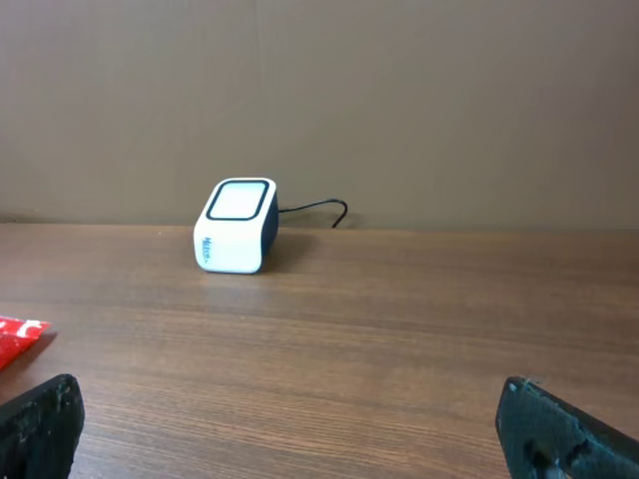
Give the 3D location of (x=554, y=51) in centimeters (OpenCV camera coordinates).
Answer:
(26.6, -21.5, 50.7)

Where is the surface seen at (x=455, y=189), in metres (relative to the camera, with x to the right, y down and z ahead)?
(0.183, -0.067, 0.595)

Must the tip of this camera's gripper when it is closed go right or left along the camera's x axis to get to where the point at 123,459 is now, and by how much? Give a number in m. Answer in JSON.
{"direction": "left", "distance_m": 0.133}

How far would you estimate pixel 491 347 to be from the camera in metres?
0.387

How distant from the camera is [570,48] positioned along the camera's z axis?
1.649 feet

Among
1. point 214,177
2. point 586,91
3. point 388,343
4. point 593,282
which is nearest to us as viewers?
point 388,343

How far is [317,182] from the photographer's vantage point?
62.9 centimetres

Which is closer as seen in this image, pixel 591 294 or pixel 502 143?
pixel 591 294

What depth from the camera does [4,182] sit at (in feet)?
2.426

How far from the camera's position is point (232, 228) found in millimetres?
518

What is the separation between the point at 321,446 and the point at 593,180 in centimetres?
47.9

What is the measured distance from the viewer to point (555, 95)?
0.526m

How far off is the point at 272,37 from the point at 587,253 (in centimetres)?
47.0

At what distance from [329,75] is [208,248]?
0.272 metres

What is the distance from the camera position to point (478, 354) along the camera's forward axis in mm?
380

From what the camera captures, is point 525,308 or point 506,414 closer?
point 506,414

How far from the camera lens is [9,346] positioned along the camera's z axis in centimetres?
39.7

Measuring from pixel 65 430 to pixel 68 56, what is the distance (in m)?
0.698

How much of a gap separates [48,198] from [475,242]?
2.327 feet

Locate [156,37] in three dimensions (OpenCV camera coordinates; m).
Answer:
(-0.227, -0.281, 0.583)

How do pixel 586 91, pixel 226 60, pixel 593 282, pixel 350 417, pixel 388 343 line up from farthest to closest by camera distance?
1. pixel 226 60
2. pixel 586 91
3. pixel 593 282
4. pixel 388 343
5. pixel 350 417

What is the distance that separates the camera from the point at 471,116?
0.552m

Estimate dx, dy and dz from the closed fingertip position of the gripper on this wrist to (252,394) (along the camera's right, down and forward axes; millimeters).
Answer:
(-48, 91, 253)

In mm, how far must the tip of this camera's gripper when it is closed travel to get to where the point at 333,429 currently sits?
244

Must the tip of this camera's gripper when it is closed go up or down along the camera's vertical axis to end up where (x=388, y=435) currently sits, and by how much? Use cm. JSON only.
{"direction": "down", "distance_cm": 10.4}

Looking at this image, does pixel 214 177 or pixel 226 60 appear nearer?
pixel 226 60

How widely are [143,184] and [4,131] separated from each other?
0.867ft
